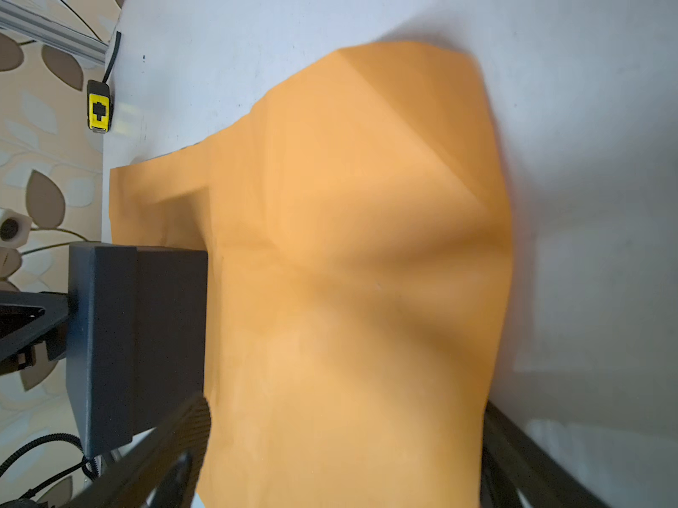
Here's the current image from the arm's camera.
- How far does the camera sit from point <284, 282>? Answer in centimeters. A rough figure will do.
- Approximately 15 centimeters.
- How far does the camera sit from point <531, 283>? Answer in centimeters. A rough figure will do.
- Approximately 9 centimeters.
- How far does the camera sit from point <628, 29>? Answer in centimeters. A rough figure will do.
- Approximately 7 centimeters.
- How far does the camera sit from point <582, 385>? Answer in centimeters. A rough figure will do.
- Approximately 8 centimeters.
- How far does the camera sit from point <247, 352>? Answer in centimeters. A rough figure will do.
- Approximately 18 centimeters.
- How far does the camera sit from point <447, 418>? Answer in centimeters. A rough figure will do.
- Approximately 10 centimeters.
